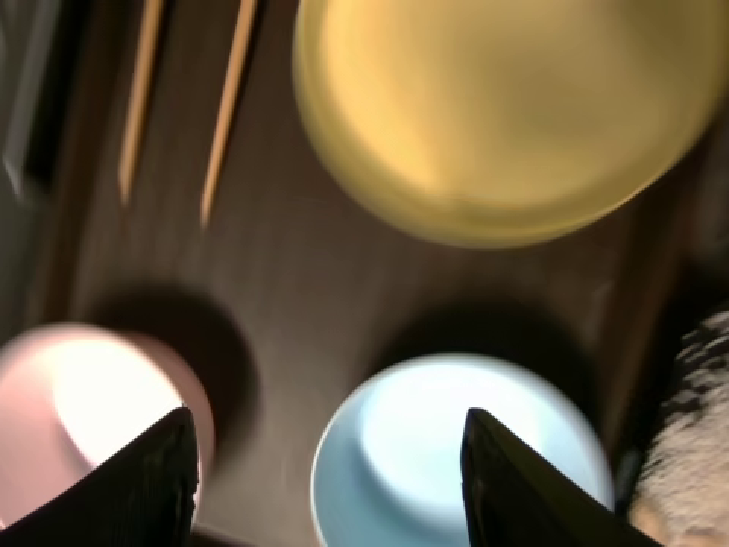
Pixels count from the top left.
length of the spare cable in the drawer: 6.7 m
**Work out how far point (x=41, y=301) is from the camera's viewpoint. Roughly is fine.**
Approximately 26 cm.

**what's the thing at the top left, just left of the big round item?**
a pair of thin wooden sticks, like chopsticks

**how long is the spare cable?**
6.7 m

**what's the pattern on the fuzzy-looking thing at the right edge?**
mottled black and off-white

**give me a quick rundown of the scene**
A dark brown surface is seen from above, with a yellow round dish at the top, a pink one at lower left and a light blue one at the bottom. Two thin wooden sticks lie at the upper left, and something speckled shows at the right edge. Black gripper fingers reach in from the bottom.

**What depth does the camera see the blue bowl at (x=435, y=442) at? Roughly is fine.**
Approximately 25 cm.

